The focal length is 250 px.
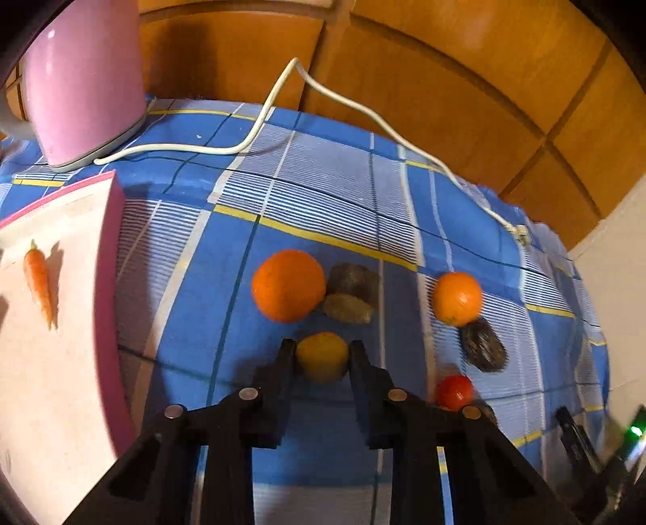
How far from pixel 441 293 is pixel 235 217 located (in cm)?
15.5

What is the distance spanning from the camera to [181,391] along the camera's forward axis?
4.00 inches

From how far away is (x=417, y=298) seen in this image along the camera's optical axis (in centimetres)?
18.0

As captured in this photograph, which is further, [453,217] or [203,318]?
[453,217]

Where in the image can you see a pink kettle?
[81,85]

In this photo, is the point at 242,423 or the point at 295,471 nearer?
the point at 242,423

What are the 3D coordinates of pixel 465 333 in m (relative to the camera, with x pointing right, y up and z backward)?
(0.106, -0.039, -0.158)

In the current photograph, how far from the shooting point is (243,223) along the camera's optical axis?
0.16m

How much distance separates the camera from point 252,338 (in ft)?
0.42

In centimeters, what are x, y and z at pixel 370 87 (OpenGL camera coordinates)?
(6.6, 26.0, -25.3)

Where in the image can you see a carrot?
(39,279)

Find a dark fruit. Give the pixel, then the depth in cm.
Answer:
[483, 349], 14.4 cm

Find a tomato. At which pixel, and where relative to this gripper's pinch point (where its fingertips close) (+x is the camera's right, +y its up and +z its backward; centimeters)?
(454, 392), offset (8.5, -3.6, 0.1)

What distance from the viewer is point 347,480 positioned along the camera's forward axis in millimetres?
102

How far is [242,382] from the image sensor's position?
0.378 feet

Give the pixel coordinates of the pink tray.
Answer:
(65, 323)

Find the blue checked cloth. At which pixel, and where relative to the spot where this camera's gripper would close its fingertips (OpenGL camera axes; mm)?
(210,331), offset (-59, 8, 8)

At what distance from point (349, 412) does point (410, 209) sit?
0.20 metres

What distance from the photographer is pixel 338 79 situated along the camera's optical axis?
249 mm

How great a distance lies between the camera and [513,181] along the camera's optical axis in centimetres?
32.9

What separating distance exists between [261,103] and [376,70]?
0.17 m

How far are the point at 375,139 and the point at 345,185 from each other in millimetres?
118

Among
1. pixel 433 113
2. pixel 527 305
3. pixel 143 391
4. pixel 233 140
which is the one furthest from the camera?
pixel 433 113
